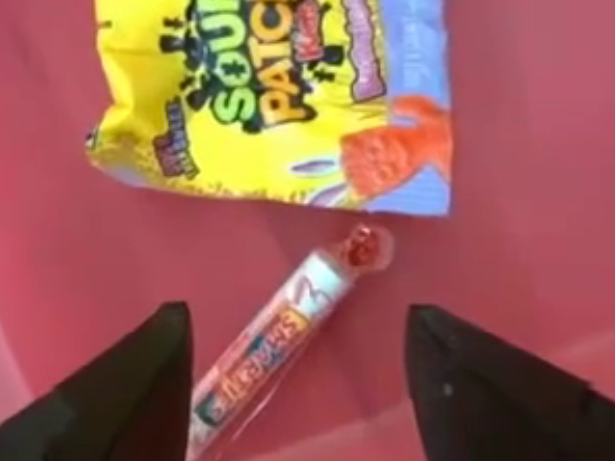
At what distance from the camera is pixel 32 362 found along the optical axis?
0.180 m

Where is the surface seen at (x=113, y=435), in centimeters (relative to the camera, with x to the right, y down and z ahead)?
(-1.9, 2.0, 6.3)

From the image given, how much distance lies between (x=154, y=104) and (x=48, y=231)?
5.0 cm

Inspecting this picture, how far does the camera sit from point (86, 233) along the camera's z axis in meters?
0.174

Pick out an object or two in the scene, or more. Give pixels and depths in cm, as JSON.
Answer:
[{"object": "yellow packet", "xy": [266, 42], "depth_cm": 14.9}, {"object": "red-and-white stick", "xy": [266, 356], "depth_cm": 16.8}]

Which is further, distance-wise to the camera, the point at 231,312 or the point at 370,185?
the point at 231,312

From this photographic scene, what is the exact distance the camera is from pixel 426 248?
0.553ft

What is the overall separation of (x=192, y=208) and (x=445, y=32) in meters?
0.074

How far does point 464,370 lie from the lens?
8.6 cm

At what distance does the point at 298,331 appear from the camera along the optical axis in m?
0.166

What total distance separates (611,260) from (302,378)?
0.080 metres

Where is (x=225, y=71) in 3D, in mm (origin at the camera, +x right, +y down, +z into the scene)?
(-19, -36, 152)

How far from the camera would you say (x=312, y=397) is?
0.175 meters

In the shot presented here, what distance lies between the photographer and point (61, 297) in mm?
177

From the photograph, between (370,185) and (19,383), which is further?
(19,383)

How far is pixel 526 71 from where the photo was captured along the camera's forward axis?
162 millimetres

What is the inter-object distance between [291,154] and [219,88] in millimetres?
23

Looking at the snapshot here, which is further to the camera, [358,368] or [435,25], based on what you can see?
[358,368]
